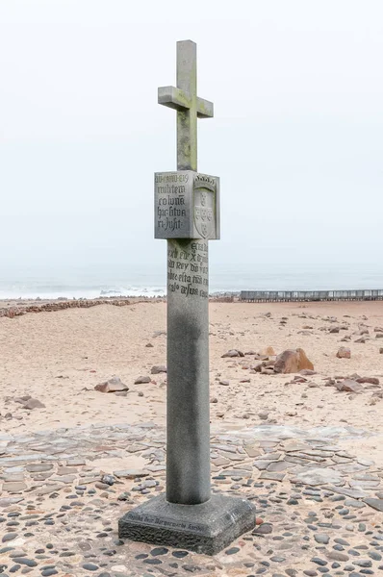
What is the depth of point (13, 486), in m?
6.645
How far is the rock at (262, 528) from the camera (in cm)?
554.7
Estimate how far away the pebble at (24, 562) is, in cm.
490.6
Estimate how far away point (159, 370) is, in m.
13.977
